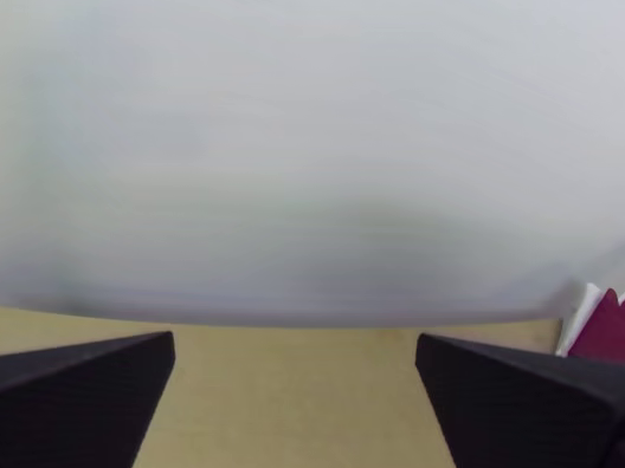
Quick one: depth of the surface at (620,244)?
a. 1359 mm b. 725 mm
b.

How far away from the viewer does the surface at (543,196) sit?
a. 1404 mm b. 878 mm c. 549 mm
c.

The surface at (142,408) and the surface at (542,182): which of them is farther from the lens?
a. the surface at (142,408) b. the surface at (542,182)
b.

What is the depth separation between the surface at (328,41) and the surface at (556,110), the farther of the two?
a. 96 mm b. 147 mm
a.

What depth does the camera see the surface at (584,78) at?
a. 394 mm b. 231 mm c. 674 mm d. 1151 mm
a.

